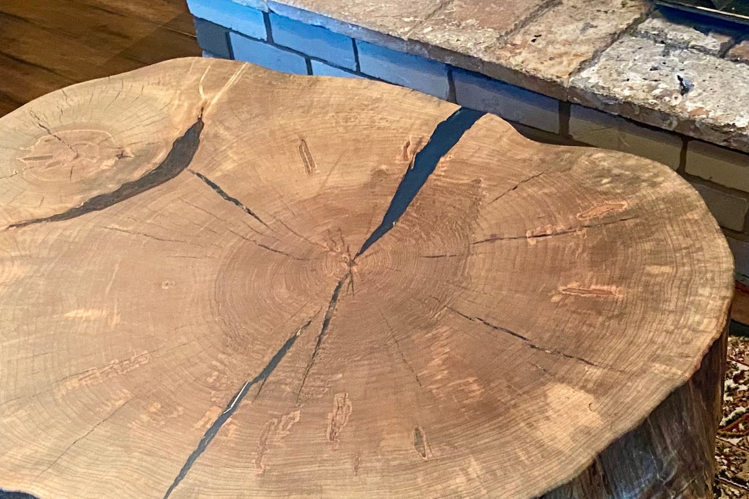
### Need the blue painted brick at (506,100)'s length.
Roughly 0.19 m

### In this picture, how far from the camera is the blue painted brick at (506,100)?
Roughly 2.44 m

